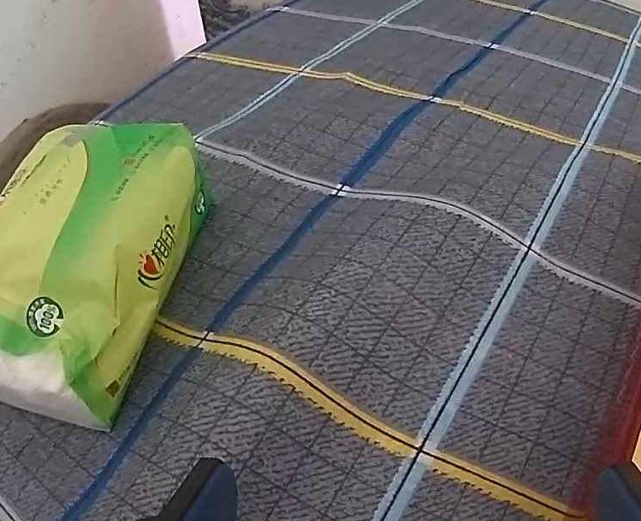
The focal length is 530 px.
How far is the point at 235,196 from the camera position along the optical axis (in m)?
0.28

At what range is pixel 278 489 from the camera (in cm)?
16.5

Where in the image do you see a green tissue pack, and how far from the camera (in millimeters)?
[71, 274], 183 millimeters

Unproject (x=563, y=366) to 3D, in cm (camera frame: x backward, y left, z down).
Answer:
(-18.9, -9.6, 4.1)

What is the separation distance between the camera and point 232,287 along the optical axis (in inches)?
9.17

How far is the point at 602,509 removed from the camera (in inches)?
3.53

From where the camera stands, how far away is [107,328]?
0.19 meters

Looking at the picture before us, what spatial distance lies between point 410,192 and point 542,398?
4.73 inches

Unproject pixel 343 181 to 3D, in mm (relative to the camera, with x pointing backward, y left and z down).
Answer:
(-280, -12, -42)

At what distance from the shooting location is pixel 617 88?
33.6 cm

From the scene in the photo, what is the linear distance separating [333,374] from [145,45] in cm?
95.4

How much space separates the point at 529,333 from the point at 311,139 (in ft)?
0.56

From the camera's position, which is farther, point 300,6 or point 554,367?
point 300,6

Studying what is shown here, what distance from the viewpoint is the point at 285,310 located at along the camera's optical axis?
20.1 centimetres

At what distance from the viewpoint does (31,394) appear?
0.18m

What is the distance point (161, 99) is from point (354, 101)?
14.5 centimetres

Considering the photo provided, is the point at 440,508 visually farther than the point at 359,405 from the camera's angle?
No

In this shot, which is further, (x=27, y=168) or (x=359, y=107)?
(x=359, y=107)
